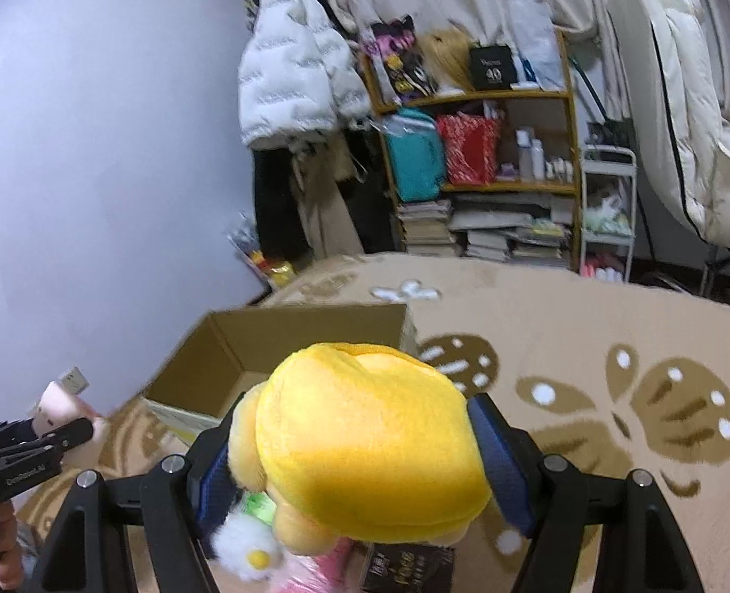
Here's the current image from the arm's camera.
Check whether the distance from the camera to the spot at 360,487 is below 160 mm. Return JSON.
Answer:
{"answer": true}
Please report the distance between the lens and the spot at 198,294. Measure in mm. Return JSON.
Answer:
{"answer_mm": 1201}
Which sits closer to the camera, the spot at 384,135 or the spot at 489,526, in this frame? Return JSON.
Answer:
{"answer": "spot at 489,526"}
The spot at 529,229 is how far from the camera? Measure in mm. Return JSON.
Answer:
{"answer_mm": 1036}
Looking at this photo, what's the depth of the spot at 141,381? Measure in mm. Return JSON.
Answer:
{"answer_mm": 1019}
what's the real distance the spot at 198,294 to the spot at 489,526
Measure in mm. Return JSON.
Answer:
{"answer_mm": 1276}
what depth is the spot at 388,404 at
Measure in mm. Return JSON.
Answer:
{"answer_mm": 86}
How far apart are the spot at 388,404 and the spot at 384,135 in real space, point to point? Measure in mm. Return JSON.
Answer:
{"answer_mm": 1124}
